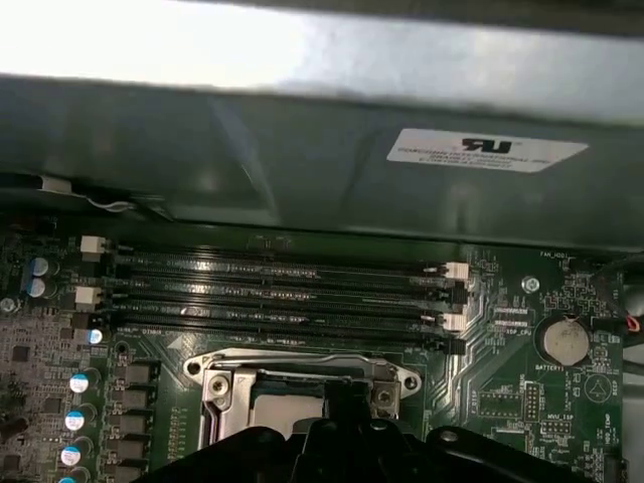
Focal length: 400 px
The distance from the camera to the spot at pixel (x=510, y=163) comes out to 3 in.
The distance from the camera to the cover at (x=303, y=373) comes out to 7 in.
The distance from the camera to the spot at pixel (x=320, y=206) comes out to 5 in.
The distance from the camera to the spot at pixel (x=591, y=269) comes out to 7 in.
